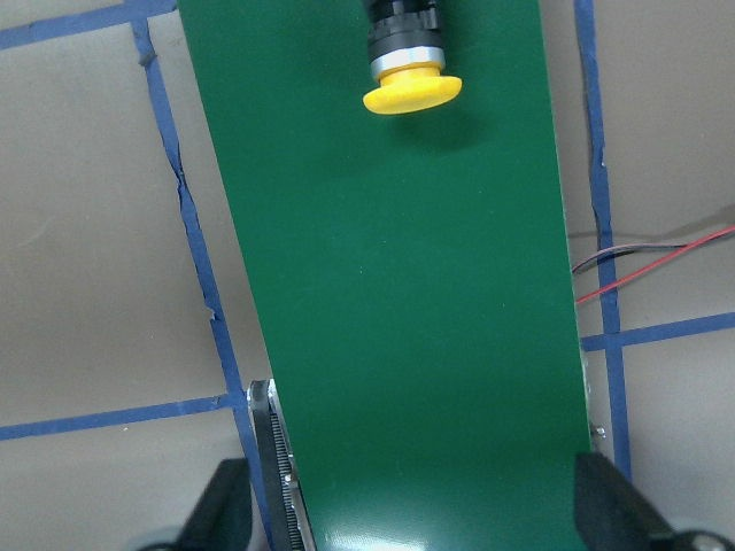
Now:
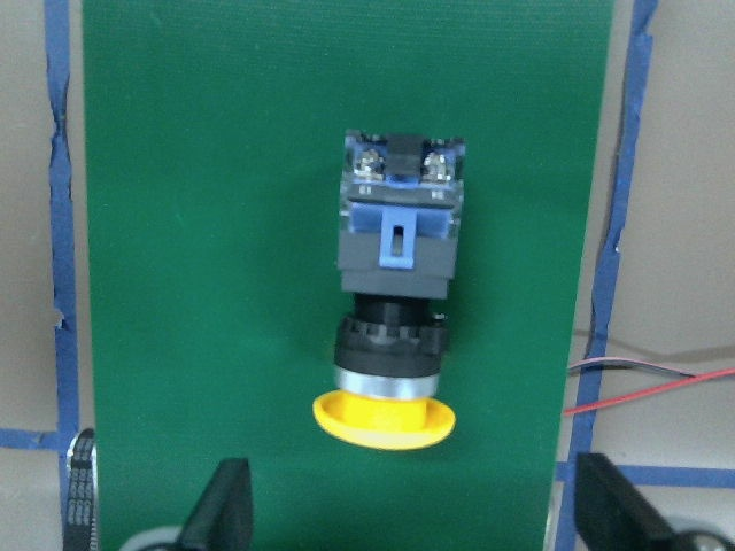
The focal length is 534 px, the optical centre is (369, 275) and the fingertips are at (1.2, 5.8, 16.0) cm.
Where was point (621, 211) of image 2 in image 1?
[599, 134]
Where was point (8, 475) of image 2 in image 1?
[201, 432]
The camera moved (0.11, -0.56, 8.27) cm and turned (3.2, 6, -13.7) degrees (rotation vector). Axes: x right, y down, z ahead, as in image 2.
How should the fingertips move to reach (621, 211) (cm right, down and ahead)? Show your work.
Same point in image 1: (599, 134)
Lens distortion: small
With the camera's turn undone = (599, 134) rotated by (-3.2, -6, 13.7) degrees = (556, 219)
Parallax in x = 556 - 621 = -65 px
Pixels from centre = 556 - 369 = 187 px
Depth = (focal length * move right - pixels from centre * move ahead) / parallax = (534 * 0.11 - 187 * 8.27) / (-65) = (58.74 - 1546.49) / (-65) = -1487.75 / (-65) = 22.9 cm
Right of the camera = (x - centre x) * depth / focal length = (621 - 369) * 22.9 / 534 = 10.8 cm
Down from the camera = (y - centre y) * depth / focal length = (211 - 275) * 22.9 / 534 = -2.7 cm
Offset = (right, down, depth) - fingertips = (10.8, -2.7, 22.9) - (1.2, 5.8, 16.0) = (9.6, -8.5, 6.9) cm
Is that point where the fingertips would close? no
